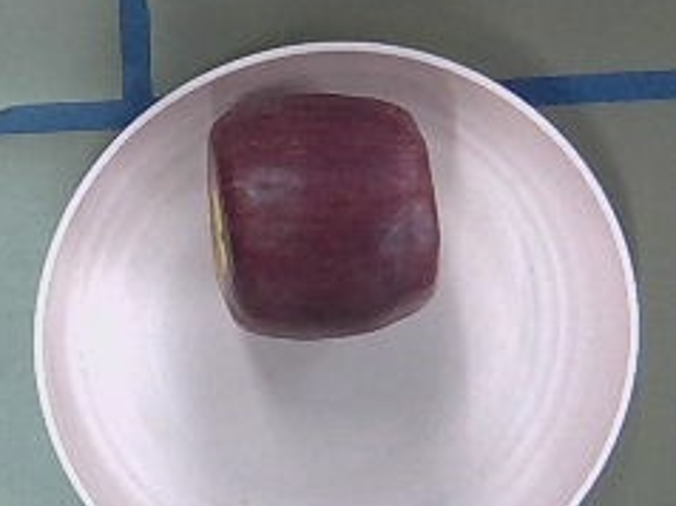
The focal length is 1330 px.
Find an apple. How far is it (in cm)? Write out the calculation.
Position in the image: (316, 177)
Endpoints: (320, 96), (329, 337)
Size in pixels = sqrt((329 - 320)^2 + (337 - 96)^2) = 241 px
Physical size ≈ 7.2 cm
Distance from the camera = focal length * physical size / size in pixels = 1330 * 7.2 / 241 = 39.7 cm
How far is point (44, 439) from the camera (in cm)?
46.7
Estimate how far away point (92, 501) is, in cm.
44.4
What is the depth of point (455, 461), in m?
0.46
